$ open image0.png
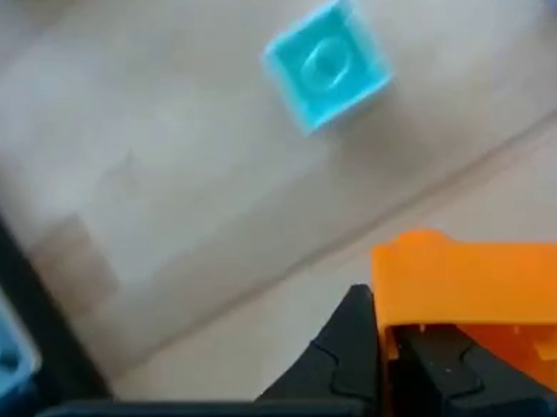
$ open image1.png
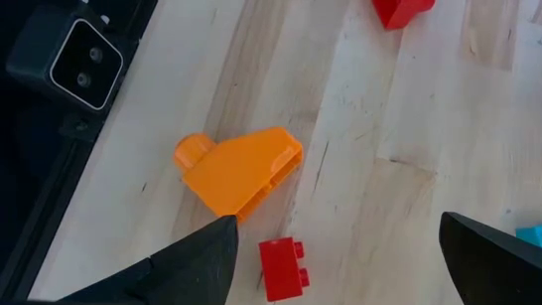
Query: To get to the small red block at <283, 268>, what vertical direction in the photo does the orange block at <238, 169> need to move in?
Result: down
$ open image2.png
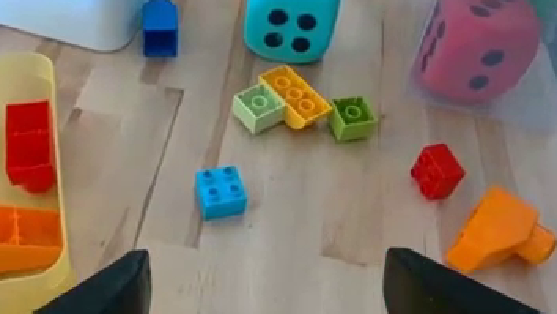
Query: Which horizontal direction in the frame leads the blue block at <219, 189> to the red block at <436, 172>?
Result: right
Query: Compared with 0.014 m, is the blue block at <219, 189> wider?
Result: yes
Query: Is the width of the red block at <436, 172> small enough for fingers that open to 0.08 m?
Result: yes
